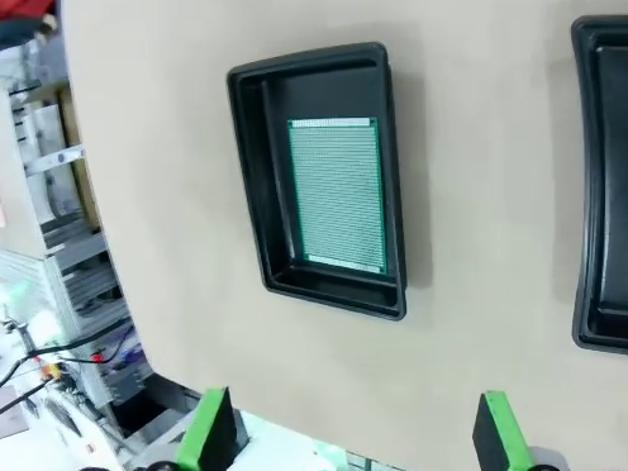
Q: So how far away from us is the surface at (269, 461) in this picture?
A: Roughly 668 mm from the viewpoint.
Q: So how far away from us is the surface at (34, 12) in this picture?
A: Roughly 2086 mm from the viewpoint.
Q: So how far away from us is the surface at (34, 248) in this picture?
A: Roughly 1345 mm from the viewpoint.
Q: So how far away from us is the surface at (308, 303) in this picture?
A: Roughly 403 mm from the viewpoint.
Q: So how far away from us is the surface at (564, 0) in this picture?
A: Roughly 206 mm from the viewpoint.
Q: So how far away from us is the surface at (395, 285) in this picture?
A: Roughly 333 mm from the viewpoint.
